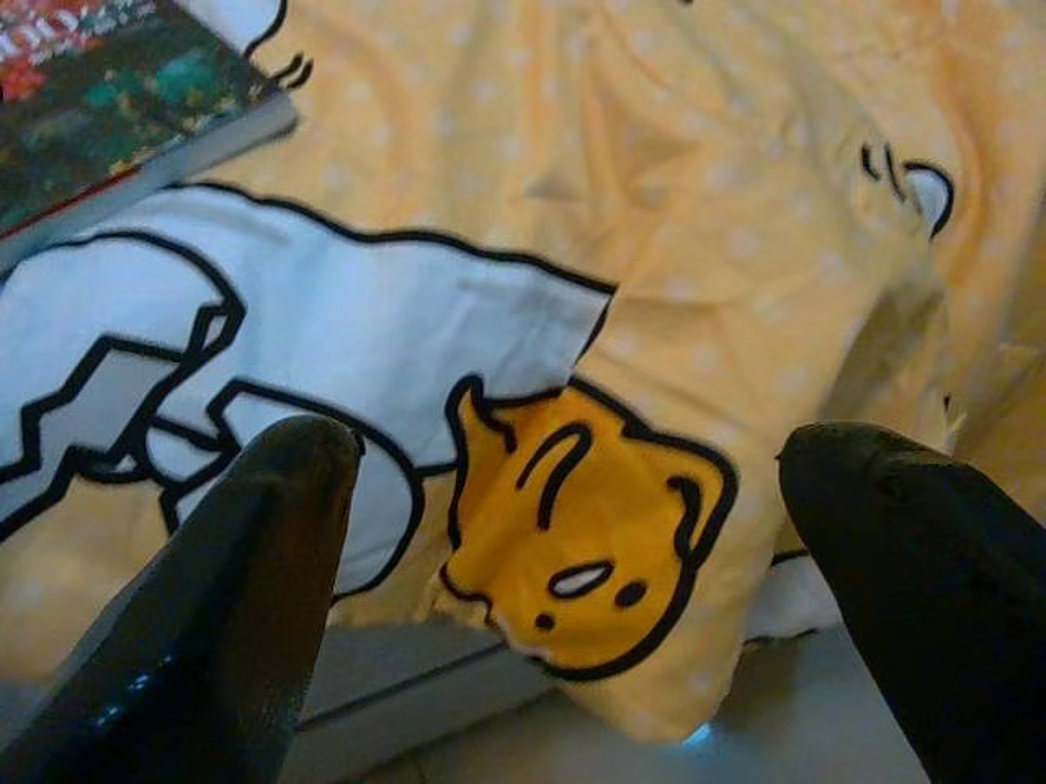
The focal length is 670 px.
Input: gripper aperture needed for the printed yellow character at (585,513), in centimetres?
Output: about 10.0 centimetres
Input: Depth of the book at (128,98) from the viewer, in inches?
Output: about 11.0 inches
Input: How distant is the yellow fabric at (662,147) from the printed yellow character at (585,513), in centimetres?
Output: about 14.4 centimetres
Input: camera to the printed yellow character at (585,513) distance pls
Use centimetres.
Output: about 24.9 centimetres
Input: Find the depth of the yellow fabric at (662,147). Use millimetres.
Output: about 257 millimetres
